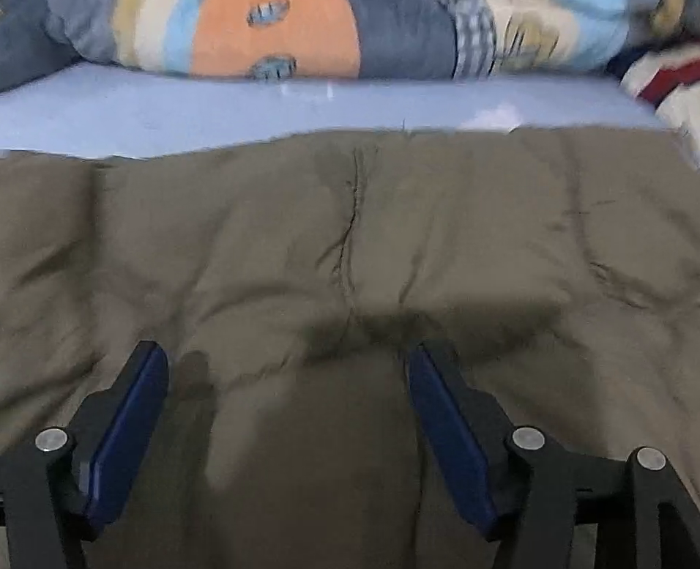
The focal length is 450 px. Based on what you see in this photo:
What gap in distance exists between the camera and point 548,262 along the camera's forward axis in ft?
0.449

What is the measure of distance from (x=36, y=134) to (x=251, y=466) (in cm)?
40.5

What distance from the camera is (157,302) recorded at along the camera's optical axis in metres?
0.130

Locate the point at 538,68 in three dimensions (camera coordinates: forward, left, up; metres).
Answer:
(0.524, -0.267, 0.281)

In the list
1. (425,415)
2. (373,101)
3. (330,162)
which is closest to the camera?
(425,415)

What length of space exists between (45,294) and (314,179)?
9.8cm

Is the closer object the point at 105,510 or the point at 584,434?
the point at 105,510

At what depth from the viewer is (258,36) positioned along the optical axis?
15.61 inches

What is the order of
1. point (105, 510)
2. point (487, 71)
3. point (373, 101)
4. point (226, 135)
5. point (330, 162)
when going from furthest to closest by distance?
point (487, 71) → point (373, 101) → point (226, 135) → point (330, 162) → point (105, 510)

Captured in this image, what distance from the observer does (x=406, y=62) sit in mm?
443

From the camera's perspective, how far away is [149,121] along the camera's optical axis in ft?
1.208

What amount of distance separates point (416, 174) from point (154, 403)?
0.110m

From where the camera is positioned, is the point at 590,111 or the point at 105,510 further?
the point at 590,111

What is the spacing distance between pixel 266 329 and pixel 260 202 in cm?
4.3

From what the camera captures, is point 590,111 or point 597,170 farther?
point 590,111

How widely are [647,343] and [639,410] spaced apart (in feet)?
0.081

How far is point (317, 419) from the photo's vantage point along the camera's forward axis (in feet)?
0.377

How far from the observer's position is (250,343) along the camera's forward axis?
0.124 m

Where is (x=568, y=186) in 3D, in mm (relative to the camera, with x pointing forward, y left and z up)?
(151, -82, 34)

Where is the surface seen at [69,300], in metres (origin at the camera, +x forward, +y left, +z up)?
(0.124, 0.089, -0.007)

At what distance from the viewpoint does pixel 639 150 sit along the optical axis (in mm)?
157

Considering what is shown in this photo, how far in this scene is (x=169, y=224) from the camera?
140 mm

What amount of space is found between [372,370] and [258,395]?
0.032 meters
